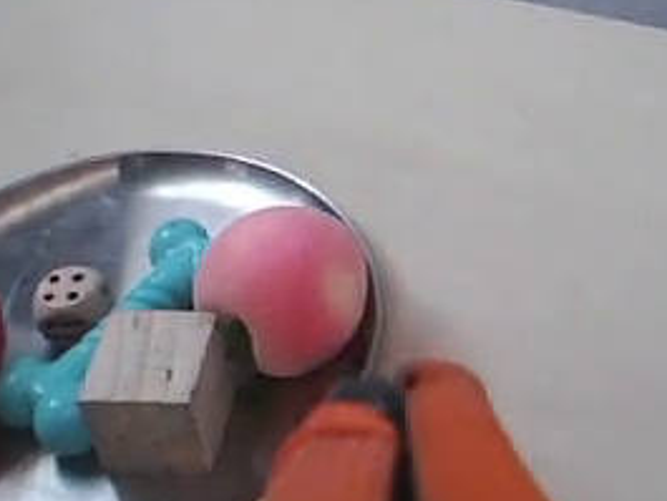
3D distance between the peach at [283, 293] and the spot at pixel [522, 66] (inches) ... 10.3
shallower of the peach at [283, 293] and the spot at pixel [469, 237] ... peach at [283, 293]
distance camera to the spot at pixel [562, 310] (inches) ... 23.2
the spot at pixel [570, 492]-to-spot at pixel [509, 6] depth gap (inches) ... 10.0
lens-to-spot at pixel [522, 66] distance (inches) ... 28.7
the spot at pixel [99, 424] camera depth (inches) ... 21.1
the spot at pixel [91, 320] depth estimate (inches) ... 23.6
